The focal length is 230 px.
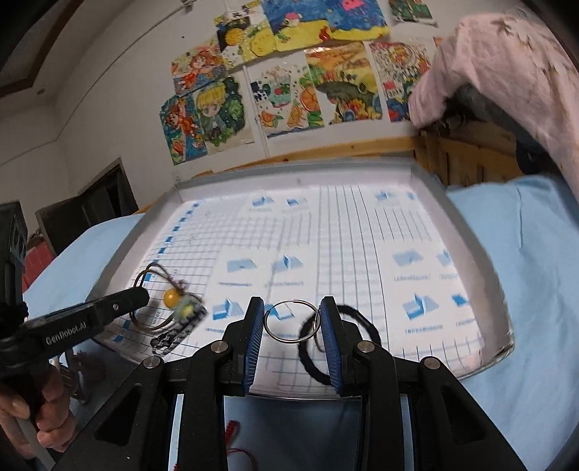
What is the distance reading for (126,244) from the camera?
0.731 feet

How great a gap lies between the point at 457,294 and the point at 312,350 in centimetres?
12.0

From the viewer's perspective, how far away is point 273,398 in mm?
102

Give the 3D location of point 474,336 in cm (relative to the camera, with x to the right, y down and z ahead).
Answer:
(12.8, 6.7, 10.5)

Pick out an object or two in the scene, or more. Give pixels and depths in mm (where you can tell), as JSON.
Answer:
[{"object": "red string", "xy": [231, 430]}, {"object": "thin silver hoop", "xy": [289, 321]}, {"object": "dark patterned hair clip", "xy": [178, 331], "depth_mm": 147}, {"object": "grey tray", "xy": [469, 251], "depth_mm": 142}, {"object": "black hair tie", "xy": [359, 319]}, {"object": "brown cord bracelet", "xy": [154, 269]}]

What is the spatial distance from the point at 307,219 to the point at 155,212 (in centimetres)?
20.9

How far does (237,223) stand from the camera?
0.817 feet

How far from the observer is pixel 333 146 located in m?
0.873

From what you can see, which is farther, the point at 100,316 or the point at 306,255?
the point at 306,255

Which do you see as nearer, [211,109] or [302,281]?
[302,281]

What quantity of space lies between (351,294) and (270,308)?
60 millimetres

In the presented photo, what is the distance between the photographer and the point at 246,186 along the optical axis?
30.3 cm

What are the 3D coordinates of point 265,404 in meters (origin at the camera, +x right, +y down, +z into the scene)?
(-0.014, 0.099, 0.107)

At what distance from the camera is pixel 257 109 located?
0.885 meters

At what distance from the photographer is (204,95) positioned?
887mm

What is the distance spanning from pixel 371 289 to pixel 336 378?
0.102 m

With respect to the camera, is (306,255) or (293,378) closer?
(293,378)

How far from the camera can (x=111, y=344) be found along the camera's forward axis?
0.432 ft
